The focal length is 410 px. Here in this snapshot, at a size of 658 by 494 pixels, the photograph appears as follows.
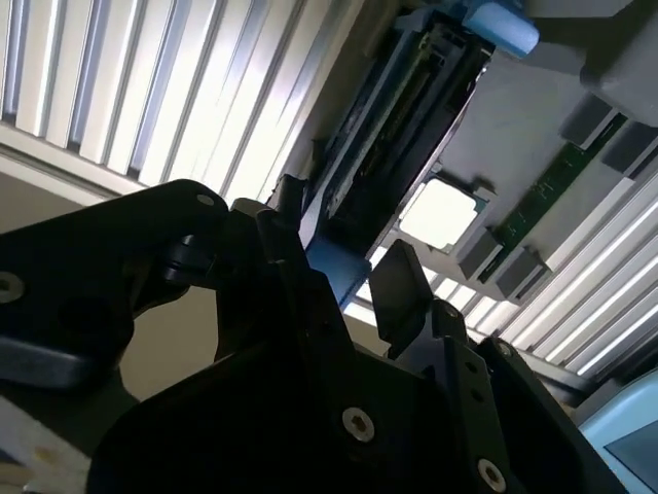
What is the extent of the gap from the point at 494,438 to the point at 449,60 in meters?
0.086

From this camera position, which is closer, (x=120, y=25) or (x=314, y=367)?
(x=314, y=367)

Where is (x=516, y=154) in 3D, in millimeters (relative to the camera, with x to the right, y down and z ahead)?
(122, -58, 261)

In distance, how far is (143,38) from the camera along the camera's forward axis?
0.238m

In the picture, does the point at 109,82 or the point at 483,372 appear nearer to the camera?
the point at 483,372

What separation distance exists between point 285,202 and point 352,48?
5.64 inches

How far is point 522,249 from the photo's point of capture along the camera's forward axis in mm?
296

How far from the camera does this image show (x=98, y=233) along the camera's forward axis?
0.081 m

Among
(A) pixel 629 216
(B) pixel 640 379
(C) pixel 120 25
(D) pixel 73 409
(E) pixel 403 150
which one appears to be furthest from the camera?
(B) pixel 640 379

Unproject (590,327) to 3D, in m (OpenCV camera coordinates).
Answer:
(0.226, 0.071, 0.346)

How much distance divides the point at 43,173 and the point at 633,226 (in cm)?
42.5

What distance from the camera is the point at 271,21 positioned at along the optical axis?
0.231 metres

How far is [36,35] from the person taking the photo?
239mm

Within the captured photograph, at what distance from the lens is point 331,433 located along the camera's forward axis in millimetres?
62

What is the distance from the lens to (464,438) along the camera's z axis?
0.234 feet

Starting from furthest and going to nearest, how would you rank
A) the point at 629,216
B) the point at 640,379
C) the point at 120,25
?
the point at 640,379, the point at 629,216, the point at 120,25

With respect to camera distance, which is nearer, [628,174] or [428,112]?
[428,112]

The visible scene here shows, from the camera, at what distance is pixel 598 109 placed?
231 mm

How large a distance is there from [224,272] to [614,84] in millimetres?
119

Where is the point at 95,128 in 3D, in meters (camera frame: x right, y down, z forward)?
(-0.153, -0.077, 0.267)

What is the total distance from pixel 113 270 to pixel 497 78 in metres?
0.238

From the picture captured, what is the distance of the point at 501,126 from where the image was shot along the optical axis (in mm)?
252

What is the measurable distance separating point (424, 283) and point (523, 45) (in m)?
0.071
